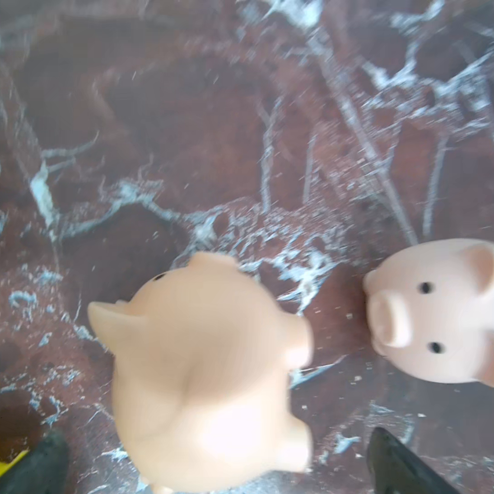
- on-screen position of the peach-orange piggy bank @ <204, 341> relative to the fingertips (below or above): above
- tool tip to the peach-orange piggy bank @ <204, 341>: 4.7 cm
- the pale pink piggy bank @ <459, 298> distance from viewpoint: 19.2 cm
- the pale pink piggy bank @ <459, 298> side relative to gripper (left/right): right
